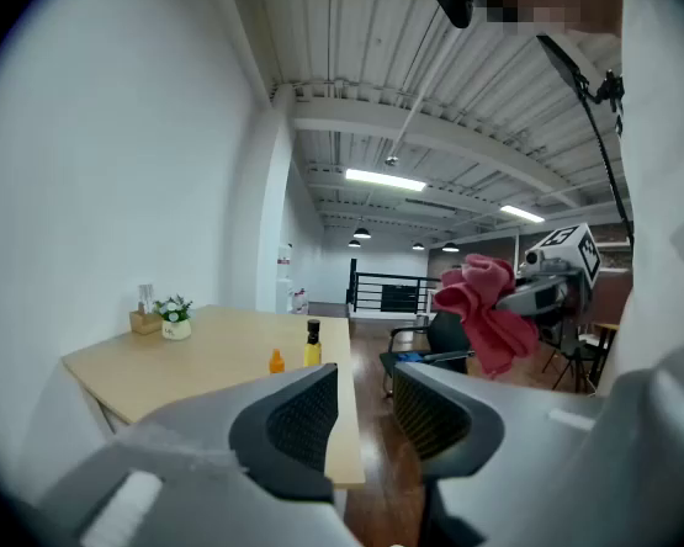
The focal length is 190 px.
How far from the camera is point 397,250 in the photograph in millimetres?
4717

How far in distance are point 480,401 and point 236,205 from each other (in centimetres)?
177.4

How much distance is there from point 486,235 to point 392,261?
2.780 metres

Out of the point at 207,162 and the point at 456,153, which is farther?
the point at 456,153

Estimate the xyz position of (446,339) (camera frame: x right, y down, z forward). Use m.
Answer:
(0.730, 0.473, 1.155)

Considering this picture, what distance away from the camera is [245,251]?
1456 millimetres

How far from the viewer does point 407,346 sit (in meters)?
2.547

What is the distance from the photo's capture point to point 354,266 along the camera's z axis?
176.10 inches

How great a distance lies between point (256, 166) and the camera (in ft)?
4.680

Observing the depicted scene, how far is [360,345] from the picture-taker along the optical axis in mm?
2468

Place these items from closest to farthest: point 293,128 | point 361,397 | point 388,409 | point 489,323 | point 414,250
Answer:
point 489,323, point 388,409, point 361,397, point 293,128, point 414,250

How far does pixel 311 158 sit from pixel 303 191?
2.312 ft

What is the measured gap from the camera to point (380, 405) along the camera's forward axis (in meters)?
1.298

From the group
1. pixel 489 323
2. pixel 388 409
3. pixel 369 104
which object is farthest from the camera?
pixel 369 104

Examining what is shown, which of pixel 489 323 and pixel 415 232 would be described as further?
pixel 415 232

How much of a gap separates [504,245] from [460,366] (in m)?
4.702

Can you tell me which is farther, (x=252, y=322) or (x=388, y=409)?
(x=388, y=409)

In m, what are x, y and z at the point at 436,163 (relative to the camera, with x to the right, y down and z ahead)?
(1.512, -1.797, 2.503)

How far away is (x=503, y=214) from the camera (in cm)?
332.7

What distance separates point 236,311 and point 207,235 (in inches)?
21.35

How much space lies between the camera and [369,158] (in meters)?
2.754

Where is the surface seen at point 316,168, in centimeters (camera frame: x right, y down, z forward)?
(-52.4, -202.7, 328.5)

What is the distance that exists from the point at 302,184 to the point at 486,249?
507.5 centimetres
